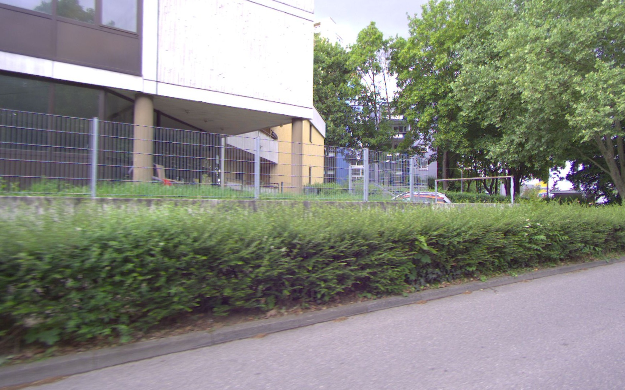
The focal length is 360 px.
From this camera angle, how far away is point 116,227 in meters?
3.23

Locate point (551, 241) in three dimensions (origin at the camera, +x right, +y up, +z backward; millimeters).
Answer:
(4918, -916, -7489)

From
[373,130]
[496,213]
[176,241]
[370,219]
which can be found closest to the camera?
[176,241]

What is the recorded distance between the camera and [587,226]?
27.2 feet

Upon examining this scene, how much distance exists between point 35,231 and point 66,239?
35 centimetres

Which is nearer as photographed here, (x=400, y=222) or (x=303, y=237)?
(x=303, y=237)

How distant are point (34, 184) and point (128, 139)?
2.35 meters

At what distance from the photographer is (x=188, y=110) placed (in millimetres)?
9741

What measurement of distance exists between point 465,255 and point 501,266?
1.32m

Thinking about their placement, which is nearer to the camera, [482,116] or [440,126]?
[482,116]

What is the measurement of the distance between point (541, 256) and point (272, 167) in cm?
1570

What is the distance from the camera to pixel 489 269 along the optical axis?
259 inches

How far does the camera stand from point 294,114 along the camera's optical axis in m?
10.2

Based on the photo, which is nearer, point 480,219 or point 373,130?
point 480,219

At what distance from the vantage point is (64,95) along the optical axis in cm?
850

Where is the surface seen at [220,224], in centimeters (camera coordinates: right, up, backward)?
(-100, -31, -386)

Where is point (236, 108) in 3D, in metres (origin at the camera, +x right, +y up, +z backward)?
(-2.03, 2.23, -9.46)

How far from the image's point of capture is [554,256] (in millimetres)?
7912

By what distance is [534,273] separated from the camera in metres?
6.98

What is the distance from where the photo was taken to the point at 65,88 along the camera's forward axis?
7857 millimetres

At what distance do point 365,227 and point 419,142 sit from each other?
41861 mm

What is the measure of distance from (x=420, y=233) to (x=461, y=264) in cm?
134

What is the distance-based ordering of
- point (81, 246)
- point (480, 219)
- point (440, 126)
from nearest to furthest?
1. point (81, 246)
2. point (480, 219)
3. point (440, 126)
